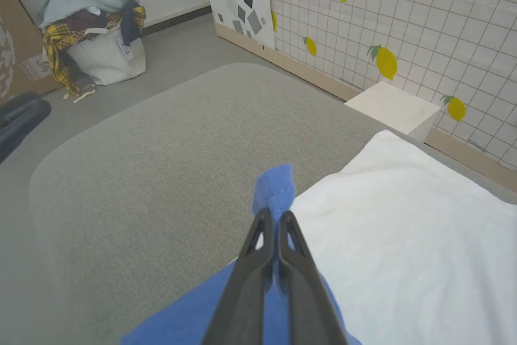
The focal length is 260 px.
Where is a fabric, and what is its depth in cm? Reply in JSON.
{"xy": [135, 241], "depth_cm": 32.5}
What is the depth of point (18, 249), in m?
0.90
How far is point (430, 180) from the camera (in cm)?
33.6
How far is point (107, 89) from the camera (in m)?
1.46
